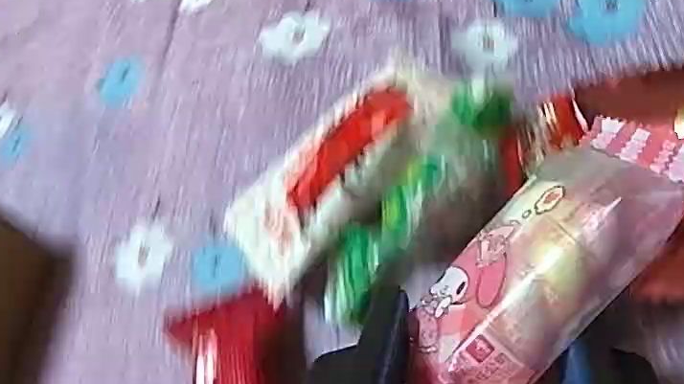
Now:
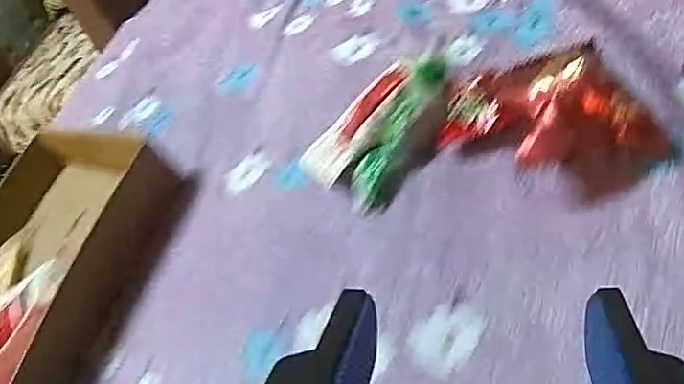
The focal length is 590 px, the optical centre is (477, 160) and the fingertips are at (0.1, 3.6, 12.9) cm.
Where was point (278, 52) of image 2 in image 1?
[173, 38]
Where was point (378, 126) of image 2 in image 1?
[373, 192]
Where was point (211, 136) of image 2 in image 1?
[84, 180]
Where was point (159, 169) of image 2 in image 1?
[17, 236]
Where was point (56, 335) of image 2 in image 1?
out of view
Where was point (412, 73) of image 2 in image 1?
[431, 100]
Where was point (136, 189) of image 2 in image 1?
out of view
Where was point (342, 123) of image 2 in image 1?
[289, 171]
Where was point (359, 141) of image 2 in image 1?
[334, 214]
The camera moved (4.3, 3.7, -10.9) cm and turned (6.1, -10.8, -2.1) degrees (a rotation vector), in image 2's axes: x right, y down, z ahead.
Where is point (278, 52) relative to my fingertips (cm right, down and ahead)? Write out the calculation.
In image 1: (173, 38)
Lens distortion: too large to triangulate
Estimated depth ≈ 34.4 cm
Right of the camera ≈ -12.3 cm
Down from the camera ≈ -6.6 cm
From the fingertips = (right, down, depth) − fingertips = (-12.3, -6.6, 34.4) − (0.1, 3.6, 12.9) = (-12.4, -10.2, 21.5) cm
If I closed now, would that point be between the fingertips? no
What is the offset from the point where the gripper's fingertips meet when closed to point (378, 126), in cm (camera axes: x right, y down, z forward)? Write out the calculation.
In image 1: (373, 192)
Lens distortion: small
Corrected for the turn = (373, 192) rotated by (-6.1, 10.8, 2.1) degrees = (483, 253)
Parallax in y = 253 − 126 = 127 px
Pixels from centre = 253 − 160 = 93 px
Depth = (focal length × move down − pixels from centre × move ahead) ÷ parallax = (590 × 3.7 − 93 × (-10.9)) ÷ 127 = (2183 − (-1013.7)) ÷ 127 = 3196.7 ÷ 127 = 25.2 cm
Right of the camera = (x − centre x) × depth ÷ focal length = (378 − 477) × 25.2 ÷ 590 = -4.2 cm
Down from the camera = (y − centre y) × depth ÷ focal length = (126 − 160) × 25.2 ÷ 590 = -1.5 cm
From the fingertips = (right, down, depth) − fingertips = (-4.2, -1.5, 25.2) − (0.1, 3.6, 12.9) = (-4.3, -5.1, 12.3) cm
If I closed now, would that point be between the fingertips? no
